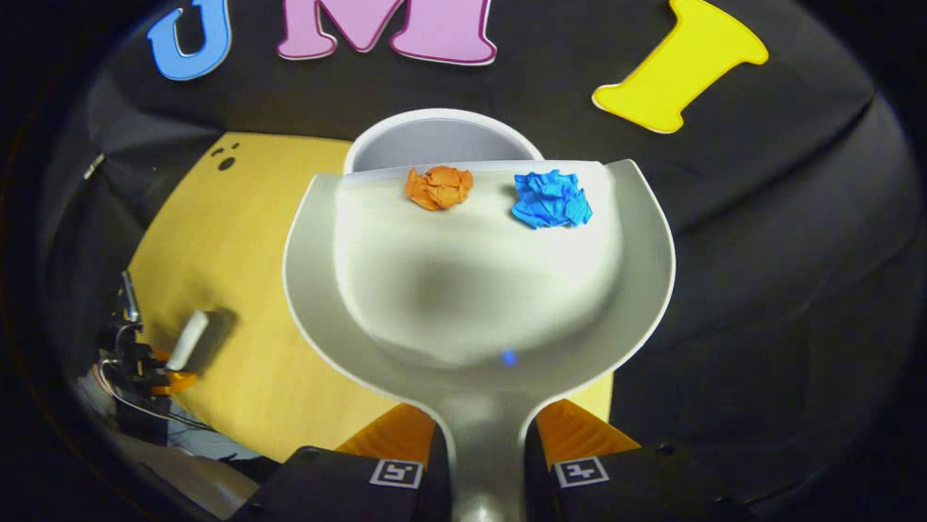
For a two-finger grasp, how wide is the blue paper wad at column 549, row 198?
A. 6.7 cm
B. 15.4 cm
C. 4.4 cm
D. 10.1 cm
C
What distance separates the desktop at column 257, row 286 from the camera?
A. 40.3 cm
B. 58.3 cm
A
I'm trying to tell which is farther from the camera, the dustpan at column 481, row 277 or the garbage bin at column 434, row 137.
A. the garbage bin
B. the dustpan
A
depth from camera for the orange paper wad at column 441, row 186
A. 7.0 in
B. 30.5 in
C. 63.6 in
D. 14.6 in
A
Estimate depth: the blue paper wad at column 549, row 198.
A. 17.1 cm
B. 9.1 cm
A
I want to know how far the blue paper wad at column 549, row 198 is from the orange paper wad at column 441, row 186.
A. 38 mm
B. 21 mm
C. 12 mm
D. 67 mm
D
